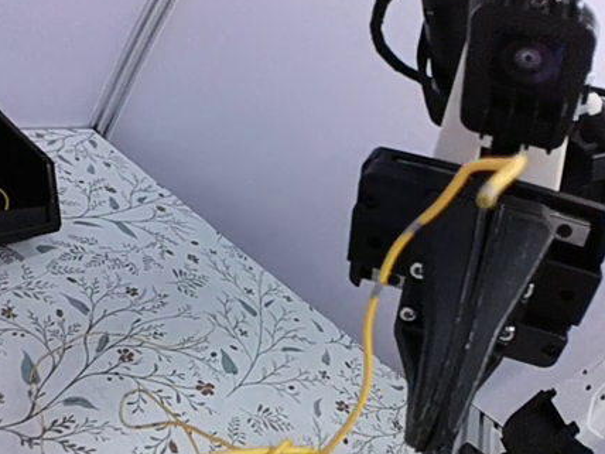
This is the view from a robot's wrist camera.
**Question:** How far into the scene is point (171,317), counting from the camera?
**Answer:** Around 45.9 centimetres

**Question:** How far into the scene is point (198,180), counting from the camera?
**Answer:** Around 73.8 centimetres

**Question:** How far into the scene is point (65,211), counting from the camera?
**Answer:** Around 50.0 centimetres

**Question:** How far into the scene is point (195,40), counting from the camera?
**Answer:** Around 70.9 centimetres

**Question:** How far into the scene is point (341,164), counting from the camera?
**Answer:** Around 65.5 centimetres

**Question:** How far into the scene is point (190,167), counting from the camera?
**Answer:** Around 74.1 centimetres

